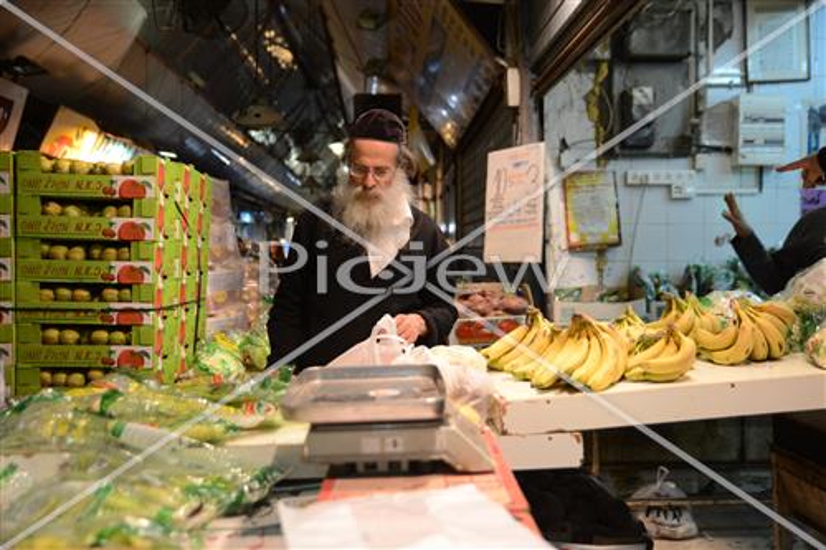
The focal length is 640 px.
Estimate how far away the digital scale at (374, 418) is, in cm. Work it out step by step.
Edge pixels: (287, 418), (469, 418)
Actual size ≈ 32.5 cm
Apparent size = 469 − 287 = 182 px
Depth = focal length × actual size ÷ apparent size = 640 × 32.5 ÷ 182 = 114.3 cm
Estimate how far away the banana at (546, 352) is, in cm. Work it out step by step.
Edge pixels: (517, 378), (568, 330)
Actual size ≈ 24.2 cm
Apparent size = √((568 − 517)² + (378 − 330)²) = 70 px
Depth = focal length × actual size ÷ apparent size = 640 × 24.2 ÷ 70 = 221.3 cm
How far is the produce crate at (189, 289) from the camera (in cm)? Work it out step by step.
Edge pixels: (190, 273), (189, 302)
Actual size ≈ 14.3 cm
Apparent size = √((190 − 189)² + (302 − 273)²) = 29 px
Depth = focal length × actual size ÷ apparent size = 640 × 14.3 ÷ 29 = 315.6 cm
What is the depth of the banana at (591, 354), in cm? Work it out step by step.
Edge pixels: (596, 331), (573, 381)
Actual size ≈ 17.6 cm
Apparent size = √((596 − 573)² + (381 − 331)²) = 55 px
Depth = focal length × actual size ÷ apparent size = 640 × 17.6 ÷ 55 = 204.8 cm
